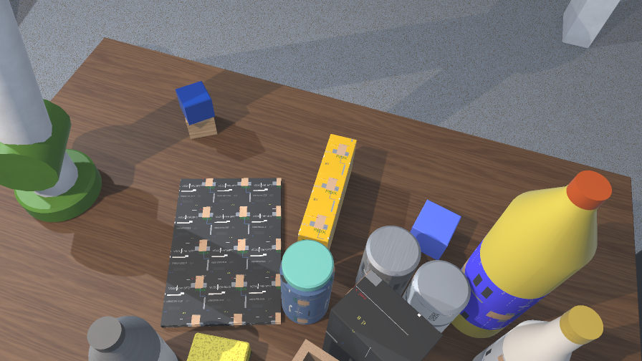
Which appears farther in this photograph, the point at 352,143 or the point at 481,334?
the point at 352,143

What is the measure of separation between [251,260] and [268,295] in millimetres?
57

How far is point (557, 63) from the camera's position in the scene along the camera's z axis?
6.621ft

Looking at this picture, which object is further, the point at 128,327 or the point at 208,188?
the point at 208,188

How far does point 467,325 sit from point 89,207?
56.0 centimetres

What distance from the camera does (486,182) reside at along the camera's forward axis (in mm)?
776

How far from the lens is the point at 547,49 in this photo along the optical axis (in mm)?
2062

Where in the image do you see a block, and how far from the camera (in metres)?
(434, 228), 0.664 metres

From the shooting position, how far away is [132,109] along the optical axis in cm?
82.2

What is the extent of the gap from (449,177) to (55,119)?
58.2 cm

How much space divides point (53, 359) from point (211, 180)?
12.28 inches

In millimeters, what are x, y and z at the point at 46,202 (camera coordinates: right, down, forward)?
(-388, 31, 677)

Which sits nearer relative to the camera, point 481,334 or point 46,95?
point 481,334

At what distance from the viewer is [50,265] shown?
26.12 inches

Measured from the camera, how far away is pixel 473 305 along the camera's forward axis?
57.6cm

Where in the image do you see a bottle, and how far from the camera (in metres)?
(546, 338), 0.456 metres

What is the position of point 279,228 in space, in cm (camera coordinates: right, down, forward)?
(-6.0, 7.1, 70.2)

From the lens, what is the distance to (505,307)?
53.7 cm

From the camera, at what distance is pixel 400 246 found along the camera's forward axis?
57.1 centimetres
